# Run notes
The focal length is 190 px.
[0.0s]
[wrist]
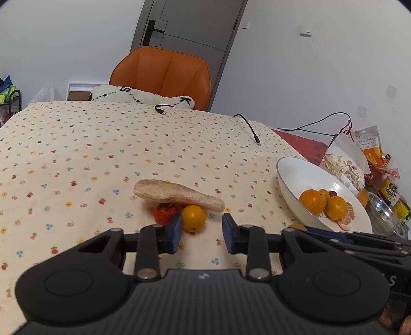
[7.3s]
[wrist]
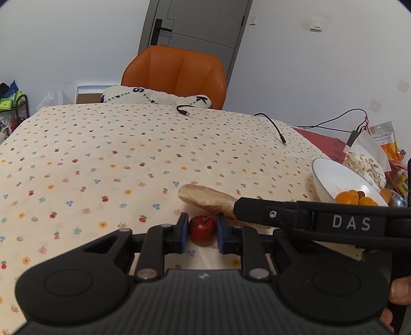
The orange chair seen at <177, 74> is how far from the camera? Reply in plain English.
81.7 cm or so.
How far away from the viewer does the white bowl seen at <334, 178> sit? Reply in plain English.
About 30.2 cm from the camera.
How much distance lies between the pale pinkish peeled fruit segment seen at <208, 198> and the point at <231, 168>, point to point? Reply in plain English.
About 12.2 cm, straight-line.
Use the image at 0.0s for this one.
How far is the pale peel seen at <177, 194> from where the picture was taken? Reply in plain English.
The depth is 17.3 cm.
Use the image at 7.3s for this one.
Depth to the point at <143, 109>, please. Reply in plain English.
I'd estimate 39.2 cm.
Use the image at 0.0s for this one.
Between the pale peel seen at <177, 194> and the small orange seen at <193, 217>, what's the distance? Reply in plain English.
About 2.5 cm.
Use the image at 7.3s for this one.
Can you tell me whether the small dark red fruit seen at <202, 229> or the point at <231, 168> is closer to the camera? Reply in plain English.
The small dark red fruit seen at <202, 229> is nearer the lens.
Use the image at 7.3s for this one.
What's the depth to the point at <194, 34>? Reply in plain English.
The camera is 132.8 cm from the point at <194, 34>.
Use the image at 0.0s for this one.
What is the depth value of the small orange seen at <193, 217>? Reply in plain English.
About 17.1 cm.
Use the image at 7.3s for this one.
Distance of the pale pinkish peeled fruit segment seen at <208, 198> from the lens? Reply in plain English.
About 15.7 cm from the camera.
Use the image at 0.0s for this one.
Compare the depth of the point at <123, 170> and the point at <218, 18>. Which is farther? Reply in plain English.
The farther one is the point at <218, 18>.
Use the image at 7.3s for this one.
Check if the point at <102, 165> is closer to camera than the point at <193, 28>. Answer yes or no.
Yes.
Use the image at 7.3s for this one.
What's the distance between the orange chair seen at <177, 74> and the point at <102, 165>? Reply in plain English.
My estimate is 75.8 cm.
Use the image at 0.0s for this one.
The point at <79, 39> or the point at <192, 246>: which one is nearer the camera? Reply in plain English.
The point at <192, 246>, it seems.
